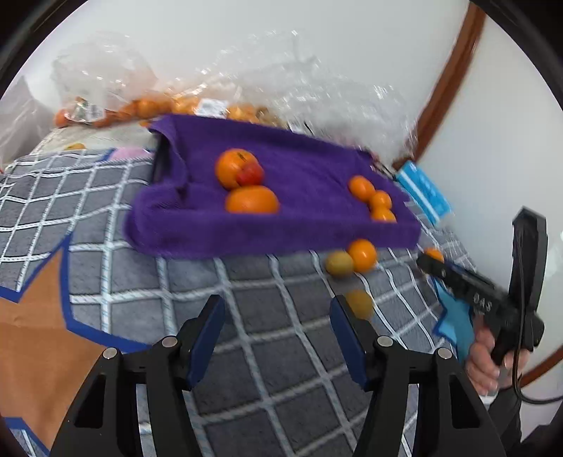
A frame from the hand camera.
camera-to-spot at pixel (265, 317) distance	13.3cm
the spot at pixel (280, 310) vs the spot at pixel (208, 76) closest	The spot at pixel (280, 310)
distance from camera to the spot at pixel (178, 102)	29.9cm
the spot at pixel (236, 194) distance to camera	15.7cm
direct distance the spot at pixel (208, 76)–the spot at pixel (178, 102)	7.2cm
